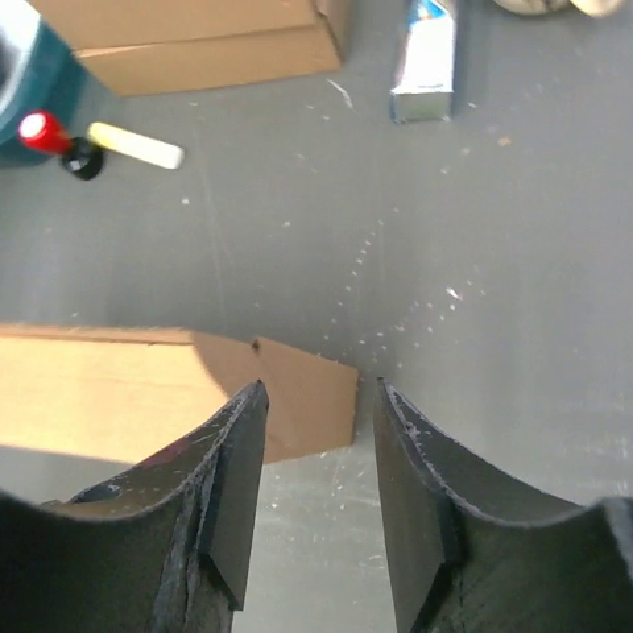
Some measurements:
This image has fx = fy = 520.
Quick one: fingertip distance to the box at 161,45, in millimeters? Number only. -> 450
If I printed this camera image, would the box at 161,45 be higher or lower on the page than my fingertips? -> higher
